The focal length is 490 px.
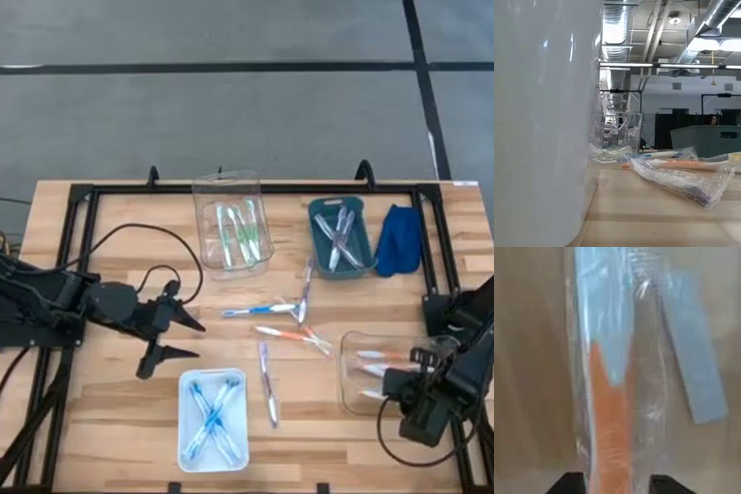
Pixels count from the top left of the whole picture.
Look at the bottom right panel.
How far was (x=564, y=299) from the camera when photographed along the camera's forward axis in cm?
12.4

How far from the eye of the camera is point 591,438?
123 mm

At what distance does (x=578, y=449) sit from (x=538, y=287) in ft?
0.142

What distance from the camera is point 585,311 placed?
11.9 centimetres

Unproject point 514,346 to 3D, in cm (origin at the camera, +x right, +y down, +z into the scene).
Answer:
(-2.7, -0.6, 12.5)

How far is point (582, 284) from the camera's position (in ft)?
0.388

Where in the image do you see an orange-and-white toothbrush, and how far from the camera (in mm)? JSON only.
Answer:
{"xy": [608, 394], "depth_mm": 121}

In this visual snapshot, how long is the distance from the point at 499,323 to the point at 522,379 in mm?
15

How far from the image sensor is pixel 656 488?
97 millimetres

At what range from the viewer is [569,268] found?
121 millimetres

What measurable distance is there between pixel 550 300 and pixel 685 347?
0.035 metres

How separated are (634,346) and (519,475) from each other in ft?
0.153

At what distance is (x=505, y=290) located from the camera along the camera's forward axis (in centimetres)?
12.3

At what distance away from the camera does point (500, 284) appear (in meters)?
0.122

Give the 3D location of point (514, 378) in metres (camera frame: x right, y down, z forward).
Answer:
(-0.027, 0.002, 0.126)
